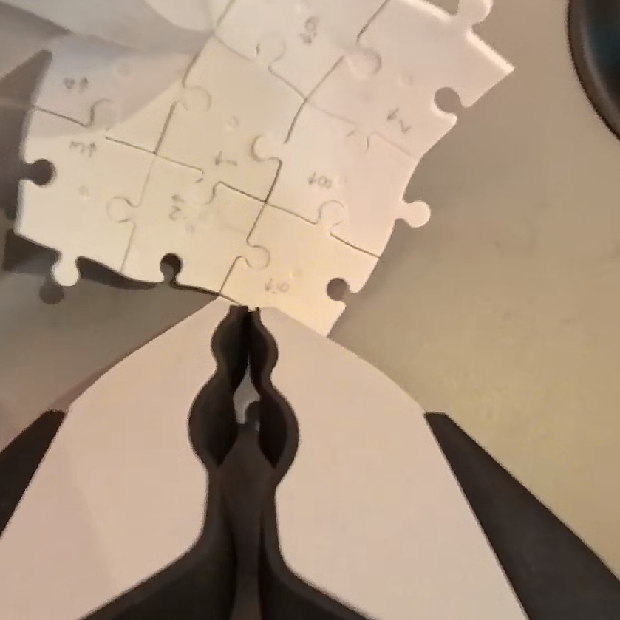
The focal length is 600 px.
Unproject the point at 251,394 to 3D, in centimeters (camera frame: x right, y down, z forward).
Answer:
(-1.5, 2.2, 14.4)

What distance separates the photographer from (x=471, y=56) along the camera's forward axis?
0.12m

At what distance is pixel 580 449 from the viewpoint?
0.506ft

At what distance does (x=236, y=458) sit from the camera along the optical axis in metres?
0.14

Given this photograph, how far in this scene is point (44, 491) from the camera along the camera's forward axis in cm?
7.4

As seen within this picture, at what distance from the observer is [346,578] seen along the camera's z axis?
0.222 ft

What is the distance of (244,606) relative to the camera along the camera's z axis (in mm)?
134

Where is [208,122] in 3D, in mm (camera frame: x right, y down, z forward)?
(-23, -39, 132)

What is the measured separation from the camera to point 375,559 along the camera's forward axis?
70mm

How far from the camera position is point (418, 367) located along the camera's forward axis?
15.3cm

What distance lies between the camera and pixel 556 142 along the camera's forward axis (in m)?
0.17
